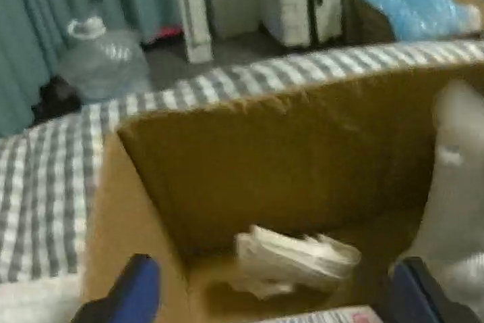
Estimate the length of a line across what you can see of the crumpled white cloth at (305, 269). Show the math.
True span ≈ 5.8 cm
Edge pixels: (236, 258), (349, 276)
Apparent span = √((349 - 236)² + (276 - 258)²) = 114 px
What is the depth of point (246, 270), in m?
0.20
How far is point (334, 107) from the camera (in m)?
0.18
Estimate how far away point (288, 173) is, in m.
0.20
